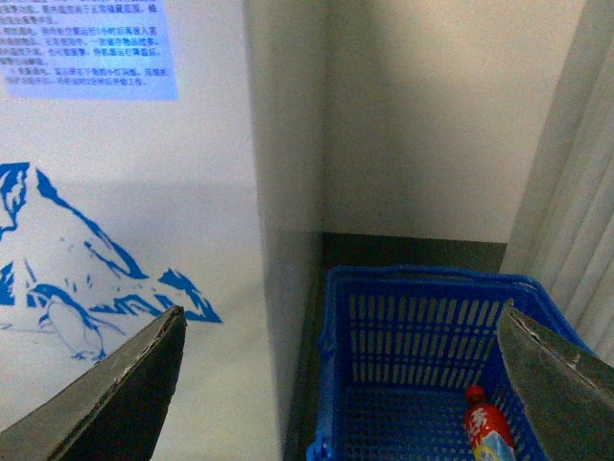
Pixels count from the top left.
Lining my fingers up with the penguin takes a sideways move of 0.210 m to the left.
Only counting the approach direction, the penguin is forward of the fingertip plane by 0.168 m.
